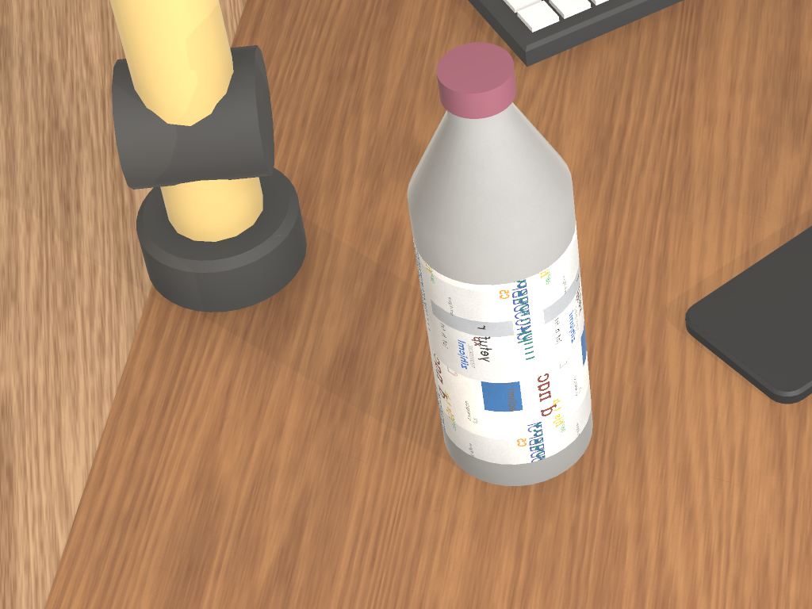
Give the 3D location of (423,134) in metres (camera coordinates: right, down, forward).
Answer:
(0.009, -0.086, 1.222)

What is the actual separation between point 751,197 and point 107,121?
1.113 feet

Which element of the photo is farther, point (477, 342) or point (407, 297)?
point (407, 297)

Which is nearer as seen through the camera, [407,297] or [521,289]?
[521,289]

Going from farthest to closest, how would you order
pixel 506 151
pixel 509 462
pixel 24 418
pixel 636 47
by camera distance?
pixel 636 47
pixel 24 418
pixel 509 462
pixel 506 151

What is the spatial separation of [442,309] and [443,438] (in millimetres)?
108

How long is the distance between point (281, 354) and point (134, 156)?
11.8 cm

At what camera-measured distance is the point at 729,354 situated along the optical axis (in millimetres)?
1086

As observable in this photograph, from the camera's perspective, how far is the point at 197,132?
1080 mm

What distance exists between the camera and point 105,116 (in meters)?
1.260

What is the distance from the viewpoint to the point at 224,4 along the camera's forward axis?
1.314m

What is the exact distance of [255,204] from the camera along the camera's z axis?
44.76 inches

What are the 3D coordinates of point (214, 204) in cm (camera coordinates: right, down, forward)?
(-8.9, -4.7, 111.8)

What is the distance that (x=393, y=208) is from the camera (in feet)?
3.894

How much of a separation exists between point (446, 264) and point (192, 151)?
172mm

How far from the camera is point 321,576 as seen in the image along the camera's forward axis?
3.395ft

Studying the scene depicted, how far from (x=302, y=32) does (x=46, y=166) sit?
158 mm

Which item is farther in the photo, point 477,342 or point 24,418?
point 24,418

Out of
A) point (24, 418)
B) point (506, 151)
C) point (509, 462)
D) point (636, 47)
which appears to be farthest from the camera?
point (636, 47)

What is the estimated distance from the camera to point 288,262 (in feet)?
3.761

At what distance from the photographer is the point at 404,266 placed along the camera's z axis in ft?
3.800

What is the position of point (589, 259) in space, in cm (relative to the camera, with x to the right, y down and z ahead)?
(8.8, -2.1, 114.8)

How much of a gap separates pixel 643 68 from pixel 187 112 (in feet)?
0.909
